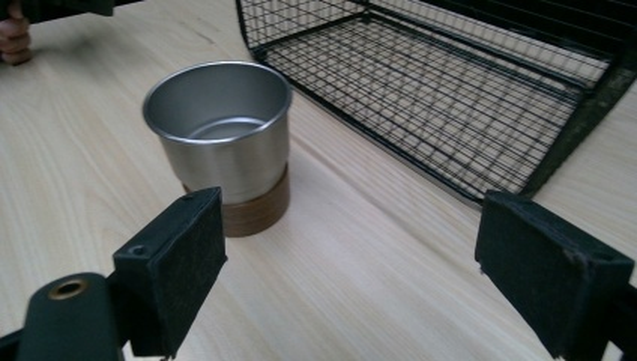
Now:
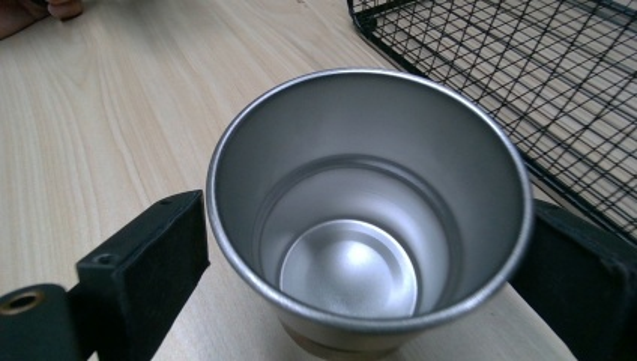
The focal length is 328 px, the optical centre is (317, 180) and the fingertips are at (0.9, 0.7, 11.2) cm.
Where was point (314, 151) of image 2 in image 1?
[207, 111]
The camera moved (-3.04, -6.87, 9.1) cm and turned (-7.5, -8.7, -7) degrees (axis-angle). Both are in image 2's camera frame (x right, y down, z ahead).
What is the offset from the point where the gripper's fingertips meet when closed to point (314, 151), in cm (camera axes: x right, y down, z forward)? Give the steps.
Same point in image 1: (207, 111)
Lens distortion: small
Without the rotation = (207, 111) rotated by (7.5, 8.7, 7) degrees = (269, 58)
Shift in y = 58 - 151 = -93 px
Pixels from centre = 58 - 180 = -122 px
Depth = (focal length * move down - pixels from centre * move ahead) / shift = (328 * (-6.87) - (-122) * 9.1) / (-93) = (-2253.36 - (-1110.2)) / (-93) = -1143.16 / (-93) = 12.3 cm
Right of the camera = (x - centre x) * depth / focal length = (314 - 317) * 12.3 / 328 = -0.1 cm
Down from the camera = (y - centre y) * depth / focal length = (151 - 180) * 12.3 / 328 = -1.1 cm
Offset = (right, down, depth) - fingertips = (-0.1, -1.1, 12.3) - (0.9, 0.7, 11.2) = (-1.0, -1.8, 1.1) cm
Would the fingertips close on that exact spot? no
